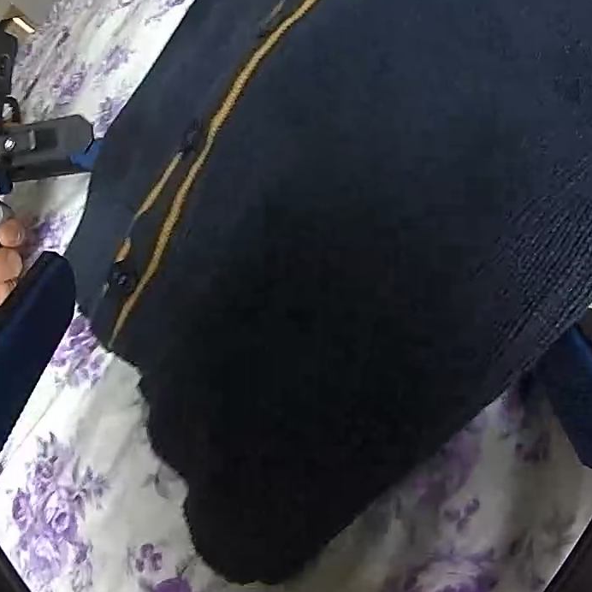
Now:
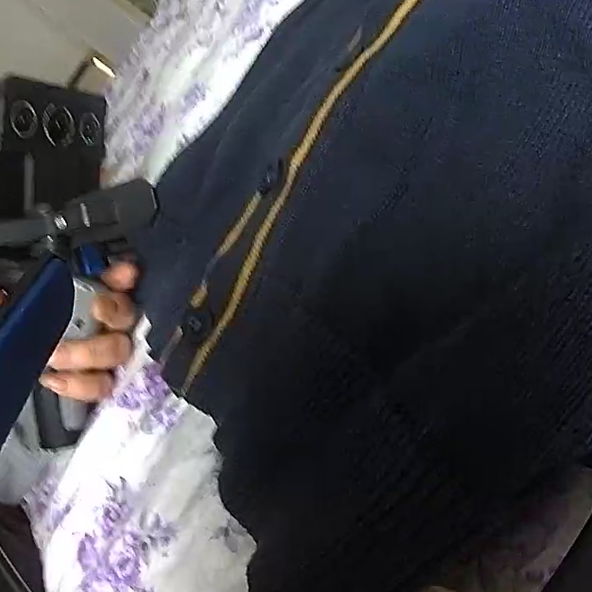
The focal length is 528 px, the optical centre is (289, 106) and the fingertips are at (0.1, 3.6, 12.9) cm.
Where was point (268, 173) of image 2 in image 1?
[189, 133]
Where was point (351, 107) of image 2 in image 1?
[270, 72]
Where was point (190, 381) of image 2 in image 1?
[115, 334]
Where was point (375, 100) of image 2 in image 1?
[294, 67]
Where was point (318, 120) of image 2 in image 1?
[239, 83]
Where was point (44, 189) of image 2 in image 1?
out of view
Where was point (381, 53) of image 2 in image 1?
[301, 22]
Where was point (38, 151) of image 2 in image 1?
out of view
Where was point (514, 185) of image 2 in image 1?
[424, 158]
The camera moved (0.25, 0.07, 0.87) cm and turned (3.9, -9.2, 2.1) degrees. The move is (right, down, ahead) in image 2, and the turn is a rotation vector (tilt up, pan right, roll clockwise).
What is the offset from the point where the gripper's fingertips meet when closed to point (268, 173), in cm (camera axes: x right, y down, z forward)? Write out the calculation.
Match in image 1: (189, 133)
Lens distortion: small
With the camera's turn undone = (189, 133) rotated by (-3.9, 9.2, -2.1) degrees = (276, 171)
Disparity in x = 276 - 268 = 8 px, too small to triangulate
Estimated depth ≈ 20.5 cm
Right of the camera = (x - centre x) * depth / focal length = (268 - 289) * 20.5 / 528 = -0.8 cm
Down from the camera = (y - centre y) * depth / focal length = (173 - 106) * 20.5 / 528 = 2.6 cm
Offset = (right, down, depth) - fingertips = (-0.8, 2.6, 20.5) - (0.1, 3.6, 12.9) = (-0.9, -1.0, 7.6) cm
If I closed now, would that point be between the fingertips? no
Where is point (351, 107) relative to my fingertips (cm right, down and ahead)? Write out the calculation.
Match in image 1: (270, 72)
Lens distortion: small
With the camera's turn undone = (270, 72) rotated by (-3.9, 9.2, -2.1) degrees = (355, 107)
Disparity in x = 355 - 351 = 4 px, too small to triangulate
Estimated depth ≈ 18.4 cm
Right of the camera = (x - centre x) * depth / focal length = (351 - 289) * 18.4 / 528 = 2.2 cm
Down from the camera = (y - centre y) * depth / focal length = (107 - 106) * 18.4 / 528 = 0.0 cm
Offset = (right, down, depth) - fingertips = (2.2, 0.0, 18.4) - (0.1, 3.6, 12.9) = (2.1, -3.6, 5.5) cm
If I closed now, would that point be between the fingertips? no
